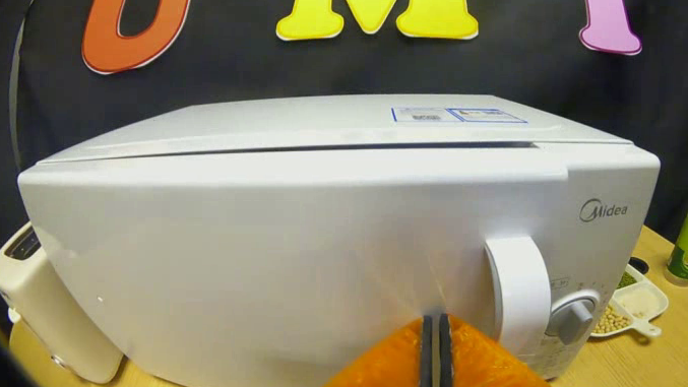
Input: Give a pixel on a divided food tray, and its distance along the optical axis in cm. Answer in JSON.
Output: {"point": [634, 304], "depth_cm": 24.2}
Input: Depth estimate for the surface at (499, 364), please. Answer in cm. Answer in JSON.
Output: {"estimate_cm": 8.8}
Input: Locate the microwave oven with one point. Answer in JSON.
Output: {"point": [324, 247]}
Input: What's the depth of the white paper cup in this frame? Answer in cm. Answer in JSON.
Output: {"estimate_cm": null}
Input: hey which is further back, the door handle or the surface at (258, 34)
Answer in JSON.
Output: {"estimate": "surface at (258, 34)"}
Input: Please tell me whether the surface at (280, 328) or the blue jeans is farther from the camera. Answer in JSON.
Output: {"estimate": null}
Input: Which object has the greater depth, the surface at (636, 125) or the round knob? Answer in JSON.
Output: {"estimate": "surface at (636, 125)"}
